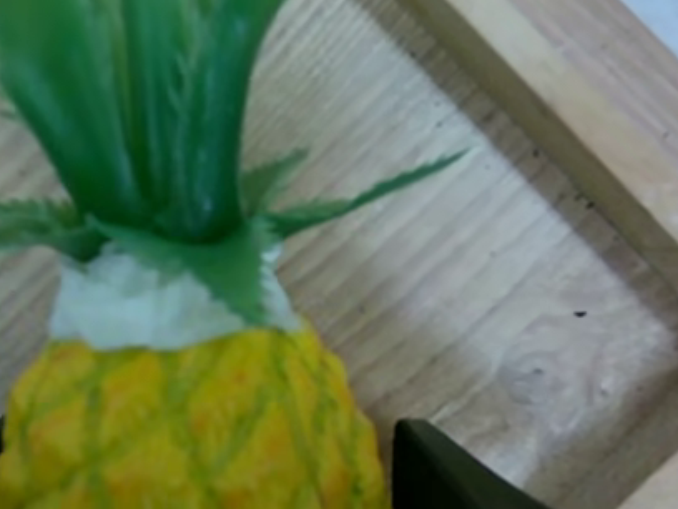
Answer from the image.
In this image, the depth of the point at (376,110) is roughly 12.8 cm.
From the point at (105,418) to the point at (431,459) it is 4.8 cm.
The camera depth at the point at (431,459) is 9.6 cm.
From where the picture was taken, the point at (555,192) is about 13.0 cm away.
